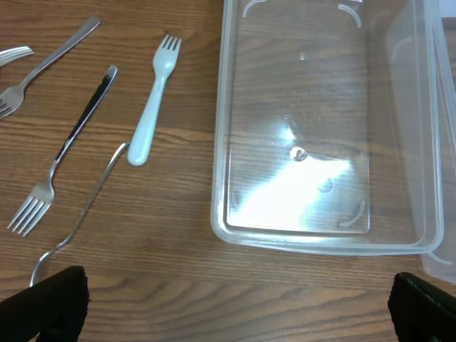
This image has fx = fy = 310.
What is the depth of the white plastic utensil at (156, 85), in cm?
36.5
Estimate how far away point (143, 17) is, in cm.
37.0
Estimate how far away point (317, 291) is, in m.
0.324
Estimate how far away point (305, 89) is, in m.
0.366
